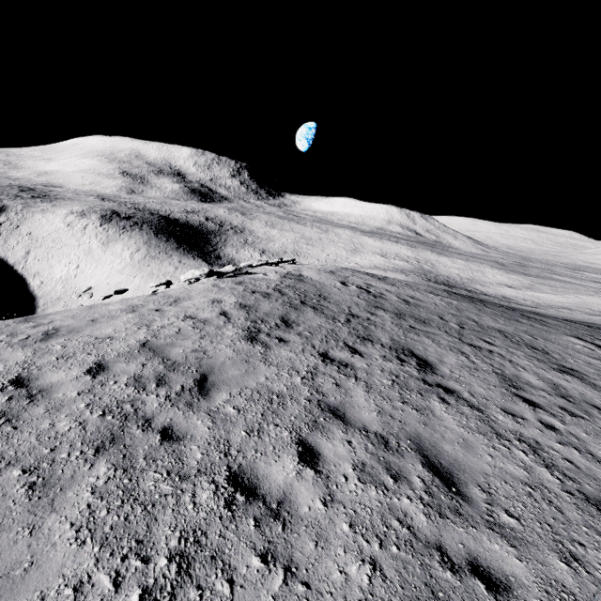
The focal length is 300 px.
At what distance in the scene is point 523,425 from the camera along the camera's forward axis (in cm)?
598

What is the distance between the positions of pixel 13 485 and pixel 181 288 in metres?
9.96

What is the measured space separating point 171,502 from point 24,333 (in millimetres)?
6045

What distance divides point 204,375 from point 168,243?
72378mm

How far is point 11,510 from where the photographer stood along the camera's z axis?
3.02m

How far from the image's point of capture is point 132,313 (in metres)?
8.86

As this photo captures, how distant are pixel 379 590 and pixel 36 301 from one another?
6761 centimetres

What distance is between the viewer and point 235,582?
108 inches

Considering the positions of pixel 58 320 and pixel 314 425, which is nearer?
pixel 314 425

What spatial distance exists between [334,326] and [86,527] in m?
7.65

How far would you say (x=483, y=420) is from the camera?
5934 millimetres

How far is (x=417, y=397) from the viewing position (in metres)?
6.34

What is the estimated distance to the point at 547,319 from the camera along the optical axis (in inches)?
693

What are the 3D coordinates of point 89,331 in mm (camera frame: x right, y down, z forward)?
(-4996, 745, 7121)

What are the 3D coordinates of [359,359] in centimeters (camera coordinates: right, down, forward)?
(150, 150, 770)

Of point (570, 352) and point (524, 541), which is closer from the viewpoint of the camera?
point (524, 541)

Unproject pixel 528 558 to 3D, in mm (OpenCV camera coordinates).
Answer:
(2581, 2922, 3406)

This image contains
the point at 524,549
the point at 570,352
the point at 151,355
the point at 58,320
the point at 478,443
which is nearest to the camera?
the point at 524,549

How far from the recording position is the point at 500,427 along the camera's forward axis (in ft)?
19.0

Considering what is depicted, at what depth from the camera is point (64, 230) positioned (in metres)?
64.1

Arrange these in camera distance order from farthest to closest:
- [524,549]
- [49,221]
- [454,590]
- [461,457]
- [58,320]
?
[49,221] > [58,320] > [461,457] > [524,549] > [454,590]

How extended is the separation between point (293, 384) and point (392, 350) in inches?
148

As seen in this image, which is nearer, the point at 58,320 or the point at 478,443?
the point at 478,443
